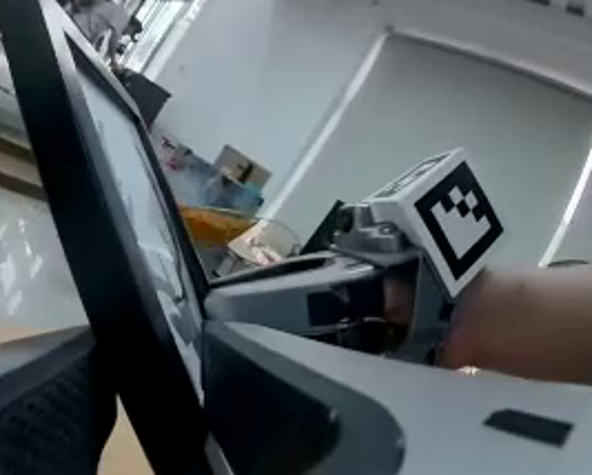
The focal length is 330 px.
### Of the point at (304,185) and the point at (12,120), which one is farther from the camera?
Of the point at (12,120) and the point at (304,185), the more remote from the camera is the point at (304,185).

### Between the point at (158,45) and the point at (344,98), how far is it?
Straight-line distance, the point at (344,98) to the point at (158,45): 332 centimeters.

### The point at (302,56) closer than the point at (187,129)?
Yes

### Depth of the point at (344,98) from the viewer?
The camera sees the point at (344,98) at a depth of 269 centimeters.

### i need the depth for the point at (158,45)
The camera sees the point at (158,45) at a depth of 419 centimeters.

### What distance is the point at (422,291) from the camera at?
The distance from the camera to the point at (422,291) is 20 centimeters.

